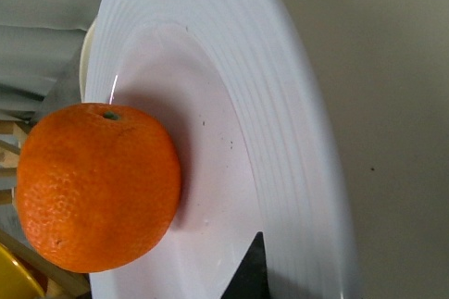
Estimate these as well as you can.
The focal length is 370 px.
How wide is the orange near (98, 187), for grasping purposes? Round it. Tell me briefly.
Answer: In reality, the orange near (98, 187) is 6 centimeters wide.
How far apart are the orange near (98, 187) and the plate near (249, 118) in real space, point to point? Round it. Tell me briefly.
Answer: Measured in 3D, the distance from the orange near (98, 187) to the plate near (249, 118) is 8 centimeters.
